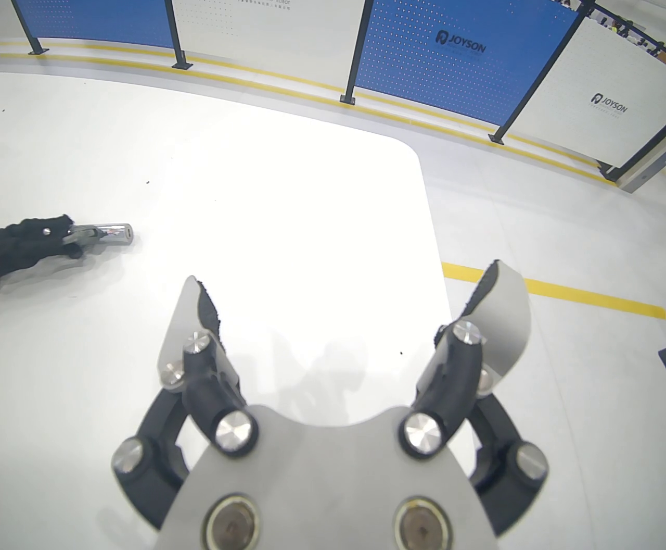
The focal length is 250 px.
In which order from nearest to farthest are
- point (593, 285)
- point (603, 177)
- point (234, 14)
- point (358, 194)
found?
point (358, 194), point (593, 285), point (234, 14), point (603, 177)

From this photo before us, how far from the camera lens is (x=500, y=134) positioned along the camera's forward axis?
2.281 meters

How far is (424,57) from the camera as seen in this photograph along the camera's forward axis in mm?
1898

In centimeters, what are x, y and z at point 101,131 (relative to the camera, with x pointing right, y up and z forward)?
(-30.8, 17.8, 30.8)

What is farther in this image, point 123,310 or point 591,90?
point 591,90

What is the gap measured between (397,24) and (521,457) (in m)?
2.535

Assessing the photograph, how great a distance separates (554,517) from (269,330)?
4.145 ft

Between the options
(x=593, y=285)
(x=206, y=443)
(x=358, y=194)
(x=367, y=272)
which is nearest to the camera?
(x=206, y=443)

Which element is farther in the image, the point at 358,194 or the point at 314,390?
the point at 358,194

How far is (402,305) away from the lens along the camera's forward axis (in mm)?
252

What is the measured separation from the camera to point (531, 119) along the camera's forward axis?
7.030ft

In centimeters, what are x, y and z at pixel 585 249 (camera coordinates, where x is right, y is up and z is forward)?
(169.9, 10.7, 158.1)

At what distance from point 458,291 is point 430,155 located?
1180 millimetres

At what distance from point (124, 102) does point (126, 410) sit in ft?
1.412

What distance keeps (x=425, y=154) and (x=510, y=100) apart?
1.031 meters

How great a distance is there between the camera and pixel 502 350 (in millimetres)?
83

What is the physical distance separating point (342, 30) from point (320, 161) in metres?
2.170

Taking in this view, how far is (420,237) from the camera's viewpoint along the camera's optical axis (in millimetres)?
309

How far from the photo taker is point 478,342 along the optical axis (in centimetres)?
7.9

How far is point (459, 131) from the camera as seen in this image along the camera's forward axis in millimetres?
2201

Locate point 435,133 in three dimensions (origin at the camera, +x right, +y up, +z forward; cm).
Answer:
(88.1, 112.4, 209.8)

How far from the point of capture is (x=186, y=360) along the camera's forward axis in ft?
0.249

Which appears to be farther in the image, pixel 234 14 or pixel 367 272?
pixel 234 14
